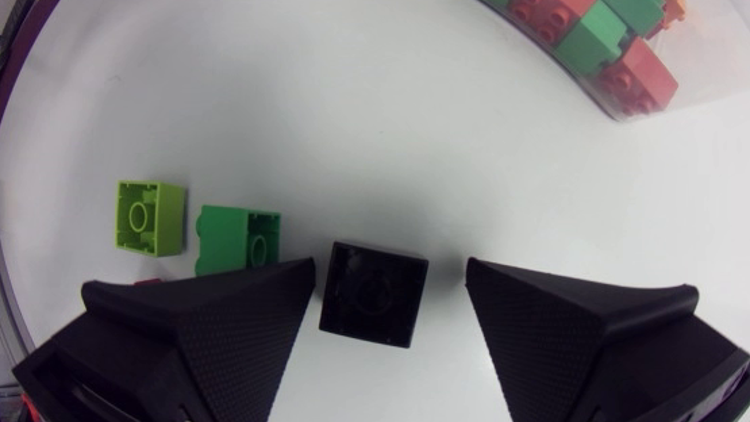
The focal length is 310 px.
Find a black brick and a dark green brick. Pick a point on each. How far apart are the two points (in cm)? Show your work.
Black brick: at (373, 291), depth ≈ 9.7 cm
Dark green brick: at (241, 241), depth ≈ 8.9 cm
Gap across the image ≈ 4.6 cm
Depth gap = 9.7 − 8.9 = 0.8 cm
Total distance = √(gap across the image² + depth gap²) = √(4.6² + 0.8²) = 4.7 cm
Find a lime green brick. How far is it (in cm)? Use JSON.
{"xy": [152, 215], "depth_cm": 10.4}
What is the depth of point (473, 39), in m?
0.131
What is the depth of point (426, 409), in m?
0.110
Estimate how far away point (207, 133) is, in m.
0.126
